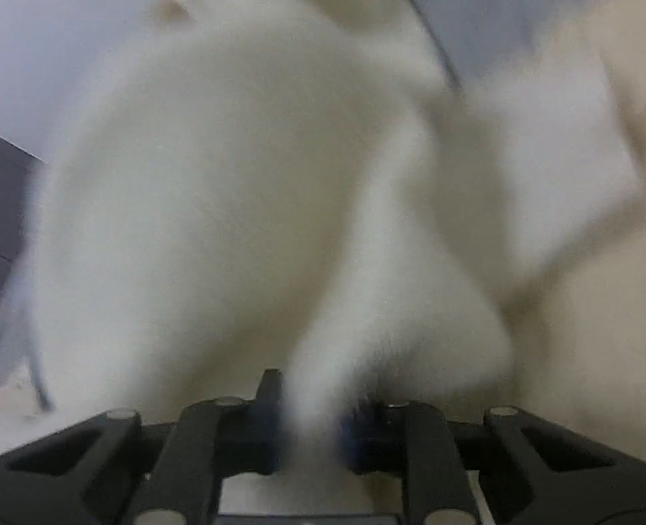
### In this picture, how far from the camera is the spot at pixel (75, 471)? I need it in cm. Answer in JSON.
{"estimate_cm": 6.3}

### Which is at less depth: the spot at pixel (638, 217) or the spot at pixel (77, 19)? Answer in JSON.
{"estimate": "spot at pixel (638, 217)"}

### Quick one: the spot at pixel (626, 119) or the spot at pixel (9, 353), which is farther out from the camera? Answer in JSON.
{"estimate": "spot at pixel (9, 353)"}

### Is the spot at pixel (594, 179) out past 30 centimetres from the camera? Answer in JSON.
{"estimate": false}

### Distance from the spot at pixel (594, 179) to the spot at pixel (626, 119)? I need it in cm. Answer in JSON.
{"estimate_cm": 3.6}

